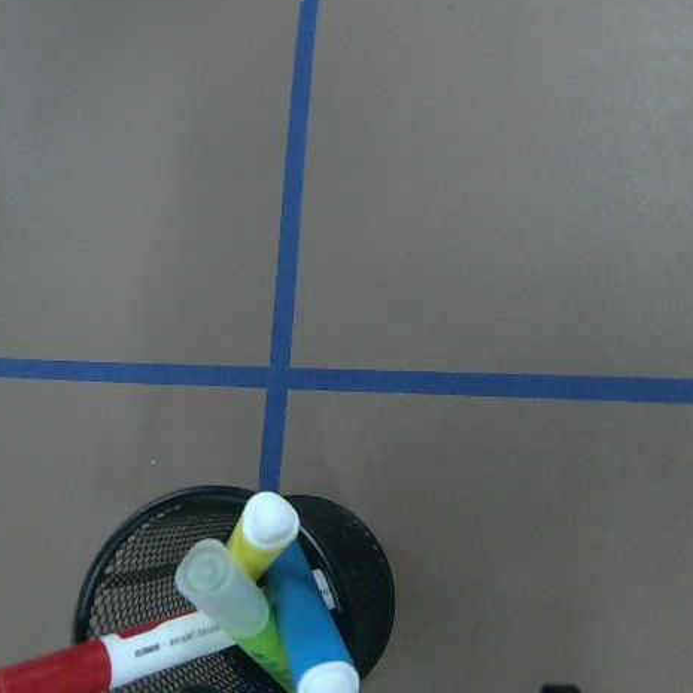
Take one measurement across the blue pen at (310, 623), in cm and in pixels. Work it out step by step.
Real size ≈ 1.5 cm
Edges: (281, 636), (330, 615)
Size in the image = √((330 - 281)² + (636 - 615)²) = 53 px
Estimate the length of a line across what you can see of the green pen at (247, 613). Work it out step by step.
Real size ≈ 1.4 cm
Edges: (227, 634), (264, 597)
Size in the image = √((264 - 227)² + (634 - 597)²) = 52 px
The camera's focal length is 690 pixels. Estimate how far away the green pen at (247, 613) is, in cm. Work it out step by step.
Distance = focal length · real size / size in the image = 690 · 1.4 / 52 = 18.6 cm
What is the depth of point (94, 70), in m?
0.383
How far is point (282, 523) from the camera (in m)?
0.185
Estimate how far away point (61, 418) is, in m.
0.340
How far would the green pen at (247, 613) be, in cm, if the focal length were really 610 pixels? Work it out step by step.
Distance = focal length · real size / size in the image = 610 · 1.4 / 52 = 16.4 cm
